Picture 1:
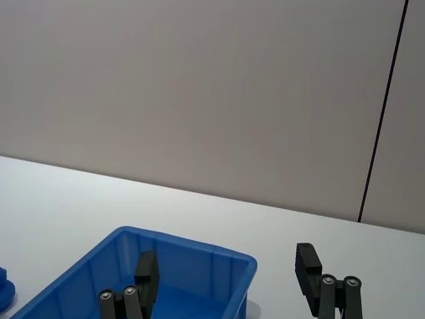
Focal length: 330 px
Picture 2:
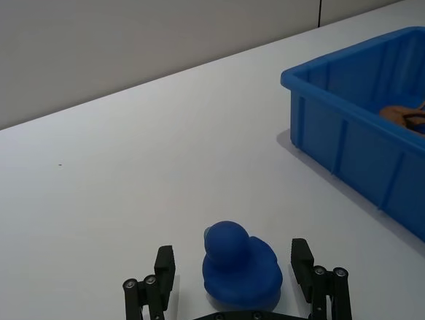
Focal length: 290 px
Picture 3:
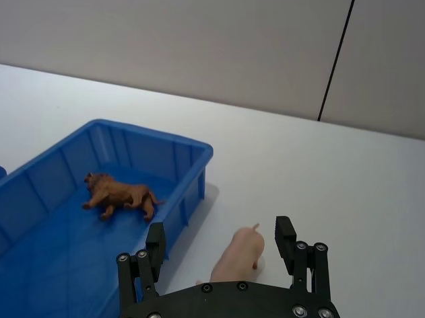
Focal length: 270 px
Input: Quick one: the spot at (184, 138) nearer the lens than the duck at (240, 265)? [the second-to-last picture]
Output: nope
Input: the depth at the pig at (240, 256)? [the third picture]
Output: about 9.0 inches
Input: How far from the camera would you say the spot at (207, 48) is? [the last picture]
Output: about 20.1 inches
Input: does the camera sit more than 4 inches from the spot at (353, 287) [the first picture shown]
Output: yep
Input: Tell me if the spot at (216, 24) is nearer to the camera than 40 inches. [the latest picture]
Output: yep
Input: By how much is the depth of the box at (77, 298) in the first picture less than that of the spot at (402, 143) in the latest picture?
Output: 4.5 inches
